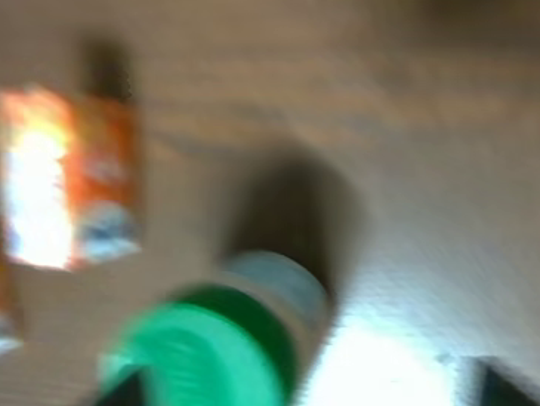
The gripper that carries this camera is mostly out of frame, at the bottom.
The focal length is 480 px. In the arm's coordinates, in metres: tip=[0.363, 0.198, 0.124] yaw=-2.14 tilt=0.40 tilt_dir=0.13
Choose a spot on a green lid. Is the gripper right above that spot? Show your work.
Green lid: at (207, 343)
Going straight down, the gripper lands at: (381, 269)
Gap right in the image ≈ -0.046 m
Gap up in the image ≈ -0.010 m
Image right, in the arm's axes = (cos(yaw), sin(yaw)) = (cos(-2.14), sin(-2.14)) = (-0.539, -0.842)
Image up, in the arm's axes = (-sin(yaw), cos(yaw)) = (0.842, -0.539)
Move = gap right * image right + gap up * image up = -0.046 * (-0.539, -0.842) + (-0.010) * (0.842, -0.539) = (0.016, 0.044) m
Target = tip + move = (0.363, 0.198) + (0.016, 0.044) = (0.379, 0.242) m
Distance to move = sqrt(0.016^2 + 0.044^2) = 0.047 m
Lined up (within 0.02 m)? 0.047 >= 0.02, so no
